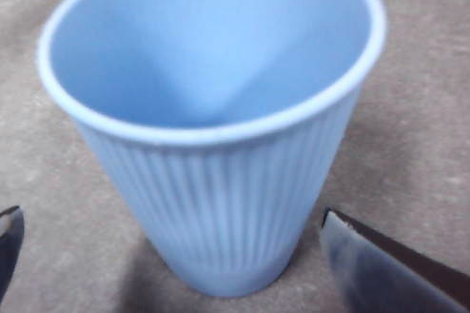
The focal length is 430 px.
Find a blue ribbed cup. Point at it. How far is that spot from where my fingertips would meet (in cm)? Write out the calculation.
Where the fingertips would meet: pixel (174, 217), depth ~ 13.4 cm
Blue ribbed cup: pixel (208, 64), depth ~ 15.5 cm
Forward = object depth - fingertip depth = 15.5 - 13.4 = 2.1 cm
Right of the fingertips ~ 1.2 cm
Down from the fingertips ~ -5.1 cm
Straight-line distance = sqrt(forward**2 + right**2 + down**2) = sqrt(2.1**2 + 1.2**2 + (-5.1)**2) = 5.6 cm
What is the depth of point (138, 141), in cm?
8.5
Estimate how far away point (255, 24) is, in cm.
13.9
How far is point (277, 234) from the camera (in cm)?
12.6
